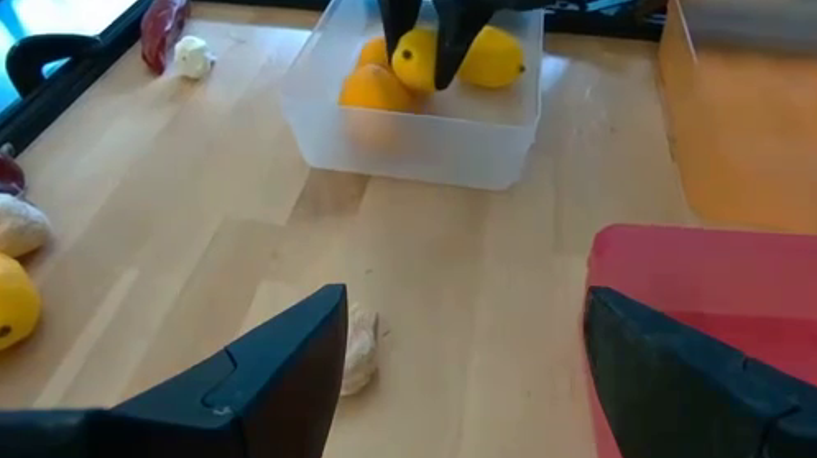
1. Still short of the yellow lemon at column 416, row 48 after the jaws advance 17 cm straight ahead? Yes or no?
Yes
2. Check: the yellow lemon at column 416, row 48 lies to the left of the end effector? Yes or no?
Yes
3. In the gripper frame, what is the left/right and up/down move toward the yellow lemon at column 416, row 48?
1.3 cm left and 4.0 cm up
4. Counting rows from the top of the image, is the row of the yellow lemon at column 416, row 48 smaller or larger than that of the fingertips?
Smaller
